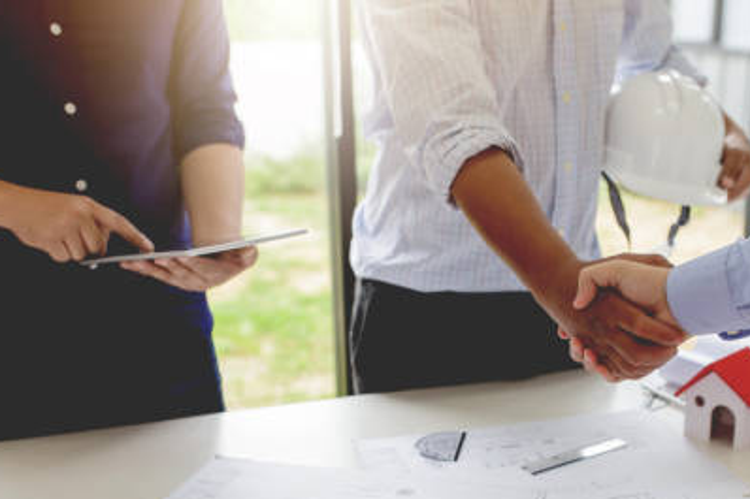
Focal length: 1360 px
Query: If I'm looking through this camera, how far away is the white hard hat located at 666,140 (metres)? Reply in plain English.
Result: It's about 1.96 m away.
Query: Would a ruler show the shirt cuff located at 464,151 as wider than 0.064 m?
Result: Yep.
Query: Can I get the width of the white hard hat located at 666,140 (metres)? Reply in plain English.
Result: It measures about 0.21 m.
